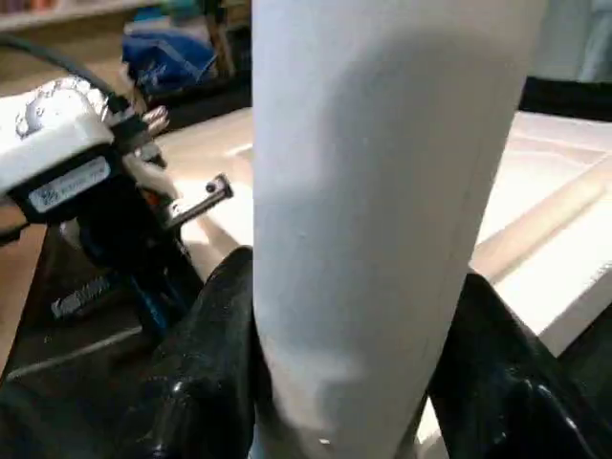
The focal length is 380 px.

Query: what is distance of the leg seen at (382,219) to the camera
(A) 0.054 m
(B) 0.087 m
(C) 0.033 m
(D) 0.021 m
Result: A
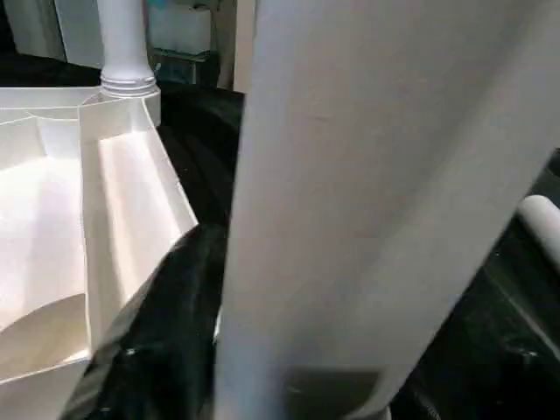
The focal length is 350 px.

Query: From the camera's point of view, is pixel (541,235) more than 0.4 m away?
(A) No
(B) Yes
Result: A
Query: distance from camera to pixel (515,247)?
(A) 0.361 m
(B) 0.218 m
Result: B
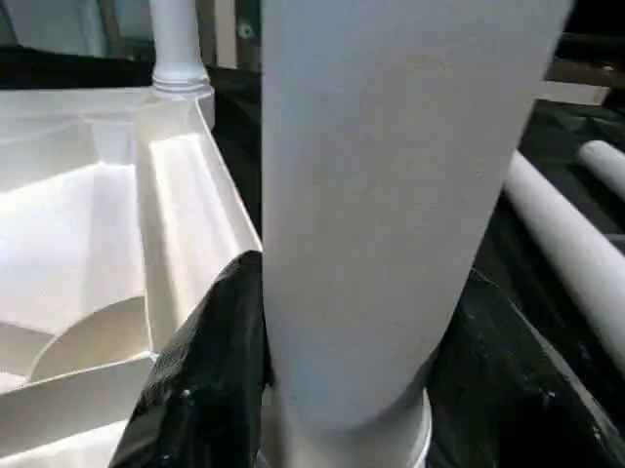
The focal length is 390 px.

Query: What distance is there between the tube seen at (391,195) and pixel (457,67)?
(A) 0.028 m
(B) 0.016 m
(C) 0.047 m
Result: B
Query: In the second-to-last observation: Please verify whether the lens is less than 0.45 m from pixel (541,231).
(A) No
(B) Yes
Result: B
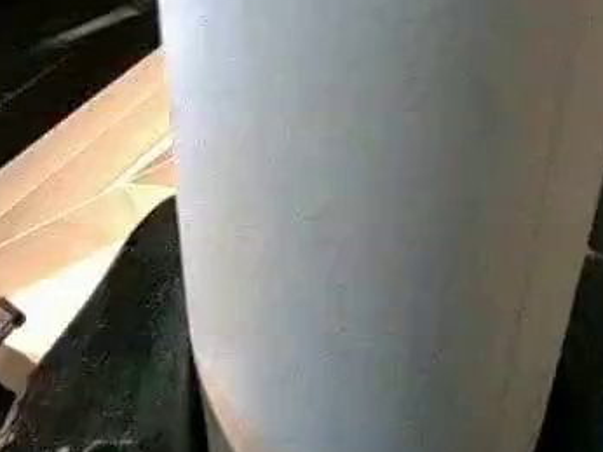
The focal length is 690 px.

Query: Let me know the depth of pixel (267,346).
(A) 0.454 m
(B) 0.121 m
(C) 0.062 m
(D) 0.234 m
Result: C
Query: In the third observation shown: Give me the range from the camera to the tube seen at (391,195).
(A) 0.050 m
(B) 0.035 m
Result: A
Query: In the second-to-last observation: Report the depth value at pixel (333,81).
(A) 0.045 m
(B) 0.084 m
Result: A
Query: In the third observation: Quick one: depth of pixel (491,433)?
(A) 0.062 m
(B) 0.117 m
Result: A
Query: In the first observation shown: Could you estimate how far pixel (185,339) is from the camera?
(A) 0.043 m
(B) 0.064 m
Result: B
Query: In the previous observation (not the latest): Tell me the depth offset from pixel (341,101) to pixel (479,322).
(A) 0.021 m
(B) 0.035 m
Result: A
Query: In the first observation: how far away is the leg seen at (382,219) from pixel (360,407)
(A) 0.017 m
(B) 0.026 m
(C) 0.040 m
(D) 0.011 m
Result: C
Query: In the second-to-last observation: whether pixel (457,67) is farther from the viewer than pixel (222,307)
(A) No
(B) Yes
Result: A
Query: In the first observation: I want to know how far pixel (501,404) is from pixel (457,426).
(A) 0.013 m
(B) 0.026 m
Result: A
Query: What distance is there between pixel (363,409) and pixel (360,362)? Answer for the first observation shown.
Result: 0.012 m
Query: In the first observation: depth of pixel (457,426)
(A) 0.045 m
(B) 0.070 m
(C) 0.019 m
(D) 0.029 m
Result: B
